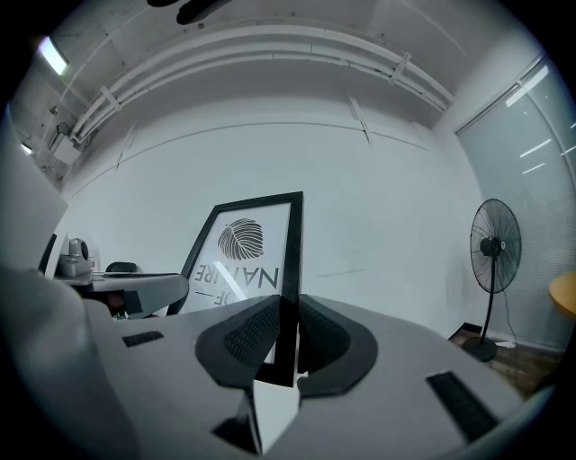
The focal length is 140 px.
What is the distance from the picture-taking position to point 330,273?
0.730 metres

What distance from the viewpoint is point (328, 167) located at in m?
0.846

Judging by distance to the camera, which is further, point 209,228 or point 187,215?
point 187,215

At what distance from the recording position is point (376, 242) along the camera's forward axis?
0.776 metres

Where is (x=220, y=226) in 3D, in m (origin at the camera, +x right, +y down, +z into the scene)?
(-0.090, -0.002, 0.167)

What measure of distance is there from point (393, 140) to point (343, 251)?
3.903ft

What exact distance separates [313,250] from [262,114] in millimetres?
1131

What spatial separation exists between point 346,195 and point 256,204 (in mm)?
786

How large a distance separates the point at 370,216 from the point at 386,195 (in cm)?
24.1

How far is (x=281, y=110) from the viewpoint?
3.060ft

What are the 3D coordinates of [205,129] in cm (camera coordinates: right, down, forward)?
(-68.5, -81.0, 86.2)

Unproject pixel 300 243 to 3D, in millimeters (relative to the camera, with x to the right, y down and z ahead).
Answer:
(11, 14, 132)

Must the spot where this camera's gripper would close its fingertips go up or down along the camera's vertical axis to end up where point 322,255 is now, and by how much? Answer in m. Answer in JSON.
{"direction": "down", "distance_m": 0.101}

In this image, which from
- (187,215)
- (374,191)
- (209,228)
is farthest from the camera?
(374,191)

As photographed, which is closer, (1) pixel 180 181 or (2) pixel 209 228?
(2) pixel 209 228

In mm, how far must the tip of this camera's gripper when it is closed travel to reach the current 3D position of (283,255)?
37

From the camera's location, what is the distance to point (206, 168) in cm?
79.9

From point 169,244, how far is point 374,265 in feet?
4.283

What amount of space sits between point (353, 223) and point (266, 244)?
2.529 feet

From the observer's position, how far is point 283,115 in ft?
3.017

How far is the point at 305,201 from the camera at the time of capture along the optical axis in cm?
79.5

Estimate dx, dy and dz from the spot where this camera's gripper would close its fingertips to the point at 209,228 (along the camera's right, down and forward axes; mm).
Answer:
(-100, -53, 60)

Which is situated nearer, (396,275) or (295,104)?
(396,275)

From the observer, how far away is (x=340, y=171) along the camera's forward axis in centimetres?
84.7

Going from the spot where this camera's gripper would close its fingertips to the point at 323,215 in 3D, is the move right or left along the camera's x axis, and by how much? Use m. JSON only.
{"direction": "right", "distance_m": 0.210}

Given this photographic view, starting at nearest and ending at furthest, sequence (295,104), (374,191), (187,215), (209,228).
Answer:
(209,228), (187,215), (374,191), (295,104)

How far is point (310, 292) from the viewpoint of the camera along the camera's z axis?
70.6cm
